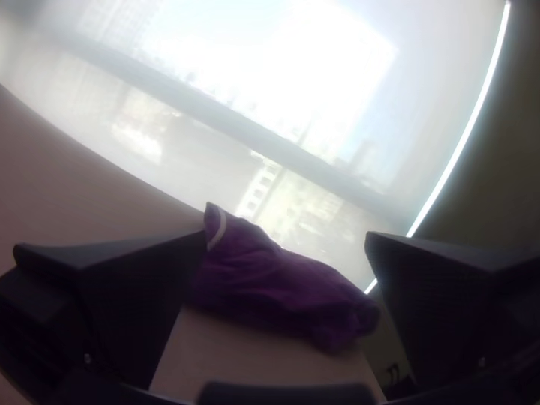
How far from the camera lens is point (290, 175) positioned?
622 millimetres

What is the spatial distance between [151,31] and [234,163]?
39.4cm

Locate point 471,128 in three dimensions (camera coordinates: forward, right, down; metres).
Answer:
(0.596, 0.625, -0.212)

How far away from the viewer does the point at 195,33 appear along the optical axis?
484 mm

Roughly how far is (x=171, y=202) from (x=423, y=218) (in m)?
0.70

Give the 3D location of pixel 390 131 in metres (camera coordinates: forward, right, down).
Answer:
(0.600, 0.313, -0.179)

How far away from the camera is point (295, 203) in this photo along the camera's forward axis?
2.122 feet

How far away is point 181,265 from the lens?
0.09 meters

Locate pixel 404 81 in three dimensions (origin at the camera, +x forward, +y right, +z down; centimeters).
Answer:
(55.4, 35.3, -31.2)

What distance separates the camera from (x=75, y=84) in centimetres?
47.7

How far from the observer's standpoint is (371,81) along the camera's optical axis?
1.813ft

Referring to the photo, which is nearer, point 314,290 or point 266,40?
point 314,290

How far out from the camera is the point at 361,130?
0.59m

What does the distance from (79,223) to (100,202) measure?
0.207ft

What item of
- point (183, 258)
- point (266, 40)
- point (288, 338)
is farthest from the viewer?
point (266, 40)

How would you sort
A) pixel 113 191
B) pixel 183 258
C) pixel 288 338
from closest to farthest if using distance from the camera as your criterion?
1. pixel 183 258
2. pixel 288 338
3. pixel 113 191

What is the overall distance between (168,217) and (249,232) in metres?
0.13

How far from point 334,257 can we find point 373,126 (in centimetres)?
37.9

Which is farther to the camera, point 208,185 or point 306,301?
point 208,185

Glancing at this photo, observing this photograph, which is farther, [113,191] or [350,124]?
[350,124]

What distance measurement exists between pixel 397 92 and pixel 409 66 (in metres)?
0.09

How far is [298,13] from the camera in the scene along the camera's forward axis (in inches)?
19.13

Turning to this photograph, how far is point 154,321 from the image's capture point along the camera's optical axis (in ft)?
0.23
